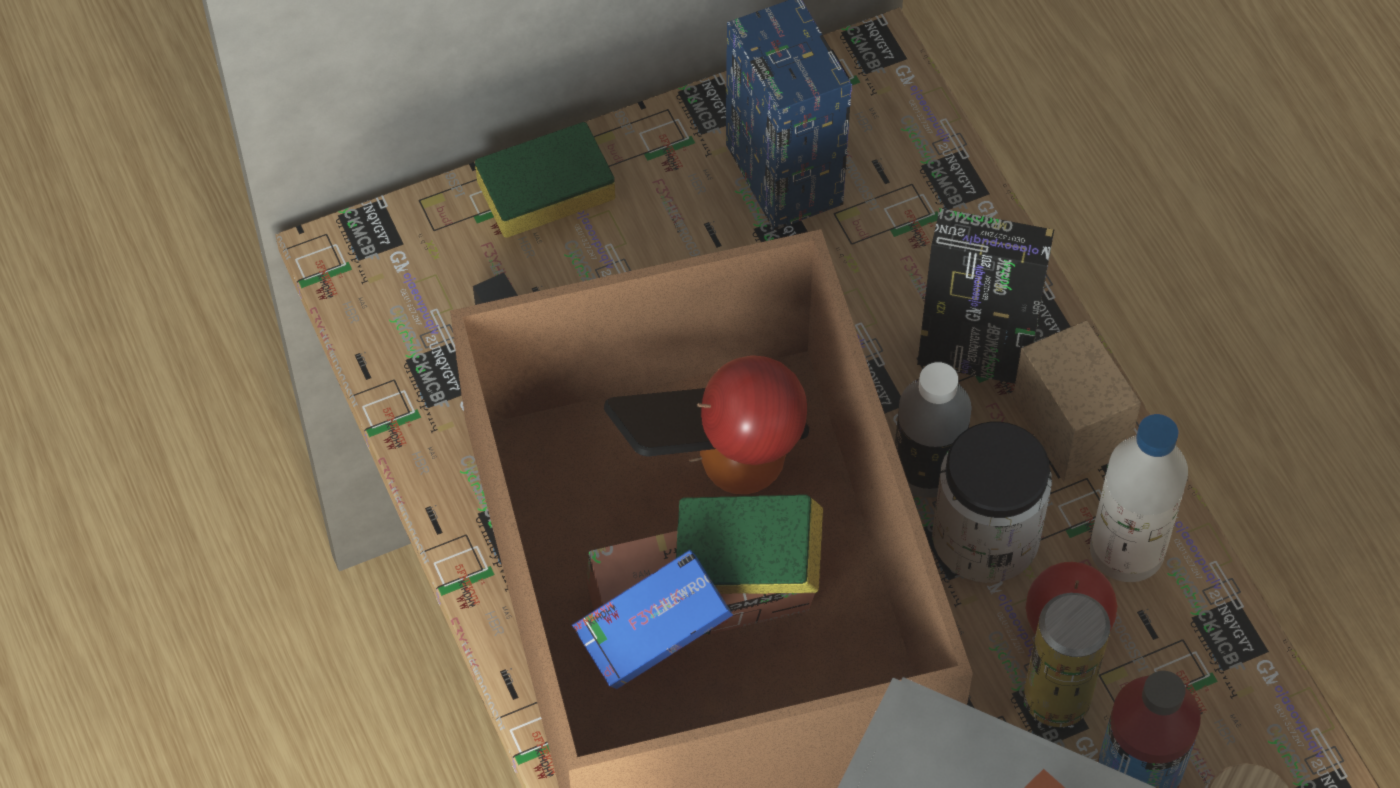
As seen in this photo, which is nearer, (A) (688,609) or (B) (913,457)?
(A) (688,609)

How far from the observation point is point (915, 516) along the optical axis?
2191mm

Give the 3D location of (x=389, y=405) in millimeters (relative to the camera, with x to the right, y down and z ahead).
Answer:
(-258, 10, 2439)

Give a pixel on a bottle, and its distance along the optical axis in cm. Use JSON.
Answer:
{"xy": [1152, 730], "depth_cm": 215.6}

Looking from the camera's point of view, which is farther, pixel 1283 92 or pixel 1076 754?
pixel 1283 92

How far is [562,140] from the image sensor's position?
2538 millimetres

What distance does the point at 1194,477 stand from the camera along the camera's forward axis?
10.310 feet

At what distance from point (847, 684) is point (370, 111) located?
63.0cm

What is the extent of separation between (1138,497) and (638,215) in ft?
1.77

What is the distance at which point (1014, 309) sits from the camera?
2353mm

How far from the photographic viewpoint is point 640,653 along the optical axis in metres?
2.16

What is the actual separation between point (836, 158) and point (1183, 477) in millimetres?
432

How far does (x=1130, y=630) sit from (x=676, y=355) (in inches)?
16.93

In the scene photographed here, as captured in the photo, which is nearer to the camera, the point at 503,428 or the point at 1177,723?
the point at 1177,723

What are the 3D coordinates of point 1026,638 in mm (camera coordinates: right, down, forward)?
(259, 194, 2328)

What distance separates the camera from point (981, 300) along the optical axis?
7.720 ft

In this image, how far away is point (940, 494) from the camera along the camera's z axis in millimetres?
2296

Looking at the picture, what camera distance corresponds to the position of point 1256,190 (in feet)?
10.94
